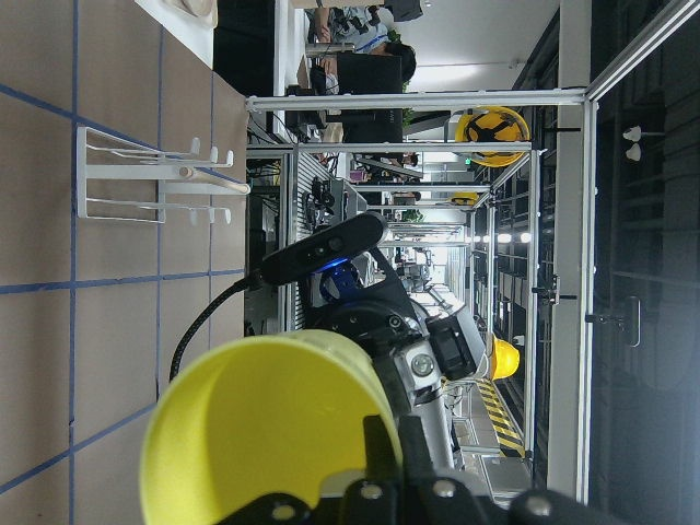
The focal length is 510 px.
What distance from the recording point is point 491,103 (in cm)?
135.5

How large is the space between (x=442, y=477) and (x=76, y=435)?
0.781 metres

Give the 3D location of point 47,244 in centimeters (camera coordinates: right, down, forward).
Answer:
(-40.6, -2.7, 67.3)

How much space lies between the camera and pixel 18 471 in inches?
24.90

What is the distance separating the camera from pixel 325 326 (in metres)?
0.298

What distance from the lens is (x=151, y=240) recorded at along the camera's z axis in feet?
3.064

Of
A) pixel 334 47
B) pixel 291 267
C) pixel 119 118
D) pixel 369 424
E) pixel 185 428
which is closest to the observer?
pixel 369 424

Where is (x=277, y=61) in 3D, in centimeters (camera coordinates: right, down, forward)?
(-30.2, -80.9, 202.4)

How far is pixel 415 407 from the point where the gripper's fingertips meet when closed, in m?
0.267

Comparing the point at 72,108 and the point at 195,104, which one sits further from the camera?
the point at 195,104

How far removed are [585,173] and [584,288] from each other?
311mm

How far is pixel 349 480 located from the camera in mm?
132

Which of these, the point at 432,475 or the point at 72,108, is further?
the point at 72,108

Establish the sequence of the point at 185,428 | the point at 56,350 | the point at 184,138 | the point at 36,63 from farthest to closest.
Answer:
the point at 184,138
the point at 56,350
the point at 36,63
the point at 185,428

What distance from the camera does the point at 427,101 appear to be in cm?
137.8

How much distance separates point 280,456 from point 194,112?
1.029m

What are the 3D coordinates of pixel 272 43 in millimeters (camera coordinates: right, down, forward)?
(-321, -886, 2029)

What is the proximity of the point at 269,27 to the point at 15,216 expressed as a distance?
65.82 inches

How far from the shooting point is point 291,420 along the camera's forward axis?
8.17 inches

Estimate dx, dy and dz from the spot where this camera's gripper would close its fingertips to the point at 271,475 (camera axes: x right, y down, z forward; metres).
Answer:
(-0.044, 0.025, 0.039)

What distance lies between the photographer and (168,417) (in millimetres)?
169

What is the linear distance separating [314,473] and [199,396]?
5.6 centimetres

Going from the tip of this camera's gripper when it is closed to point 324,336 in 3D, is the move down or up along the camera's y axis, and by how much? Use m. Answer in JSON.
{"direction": "up", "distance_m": 0.030}

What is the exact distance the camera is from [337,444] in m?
0.203

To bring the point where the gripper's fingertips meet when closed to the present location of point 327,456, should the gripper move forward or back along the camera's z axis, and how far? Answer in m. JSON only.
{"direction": "forward", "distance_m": 0.042}

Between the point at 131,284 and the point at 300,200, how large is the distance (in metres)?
1.263
